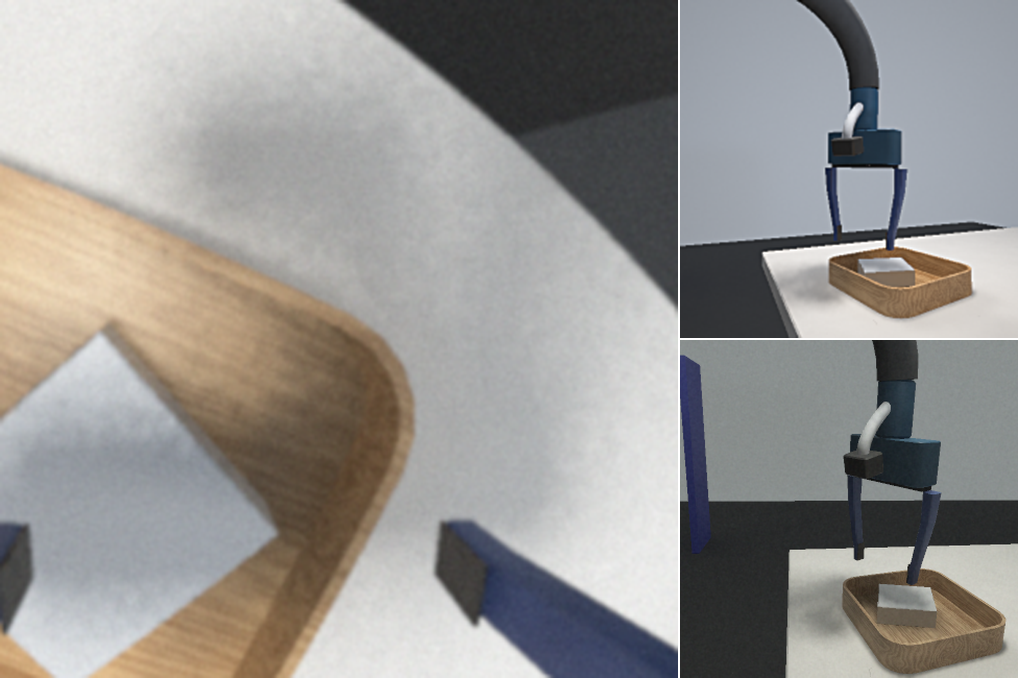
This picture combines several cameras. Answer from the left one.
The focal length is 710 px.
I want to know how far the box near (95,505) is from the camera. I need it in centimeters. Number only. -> 15.9
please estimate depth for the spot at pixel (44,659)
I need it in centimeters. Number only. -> 16.0
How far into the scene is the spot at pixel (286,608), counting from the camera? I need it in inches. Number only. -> 7.4
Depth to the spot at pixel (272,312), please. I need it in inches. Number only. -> 7.4
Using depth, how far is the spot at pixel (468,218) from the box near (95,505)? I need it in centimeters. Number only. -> 12.8
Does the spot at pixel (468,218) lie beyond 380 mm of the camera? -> No.
